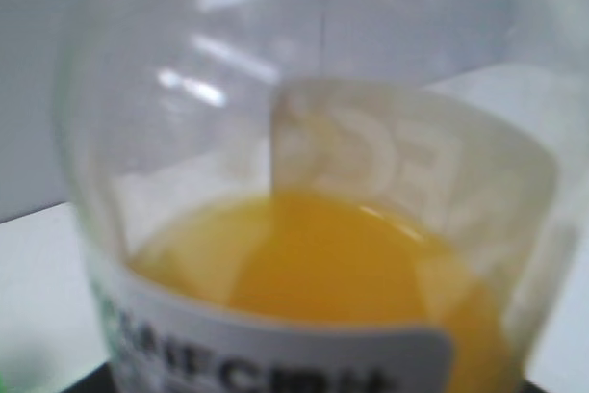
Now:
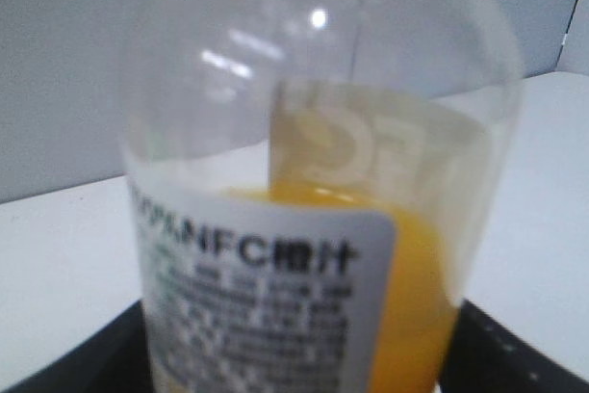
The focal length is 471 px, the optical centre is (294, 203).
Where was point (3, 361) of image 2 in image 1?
[65, 330]
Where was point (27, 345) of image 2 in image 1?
[80, 318]
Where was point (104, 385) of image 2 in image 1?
on the gripper
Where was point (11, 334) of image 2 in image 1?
[67, 312]
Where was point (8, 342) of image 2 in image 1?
[66, 317]
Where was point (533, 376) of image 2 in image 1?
on the gripper
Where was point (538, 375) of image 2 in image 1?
on the gripper
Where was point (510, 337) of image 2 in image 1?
on the gripper
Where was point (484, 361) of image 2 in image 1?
on the gripper
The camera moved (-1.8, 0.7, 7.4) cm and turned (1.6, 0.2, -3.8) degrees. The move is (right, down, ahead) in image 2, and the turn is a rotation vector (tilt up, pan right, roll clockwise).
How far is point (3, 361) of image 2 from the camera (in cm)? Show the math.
Same point in image 1: (65, 330)
Lens distortion: small
With the camera's turn undone = (65, 330) rotated by (-1.6, -0.2, 3.8) degrees = (53, 329)
Parallax in x = 53 - 3 = 50 px
Pixels from centre = 53 - 294 = -241 px
Depth = (focal length * move right - pixels from centre * move ahead) / parallax = (471 * (-1.8) - (-241) * 7.4) / 50 = (-847.8 - (-1783.4)) / 50 = 935.6 / 50 = 18.7 cm
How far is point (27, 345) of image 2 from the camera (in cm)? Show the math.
Same point in image 1: (80, 318)
Lens distortion: small
With the camera's turn undone = (80, 318) rotated by (-1.6, -0.2, 3.8) degrees = (69, 318)
Parallax in x = 69 - 27 = 42 px
Pixels from centre = 69 - 294 = -225 px
Depth = (focal length * move right - pixels from centre * move ahead) / parallax = (471 * (-1.8) - (-225) * 7.4) / 42 = (-847.8 - (-1665)) / 42 = 817.2 / 42 = 19.5 cm
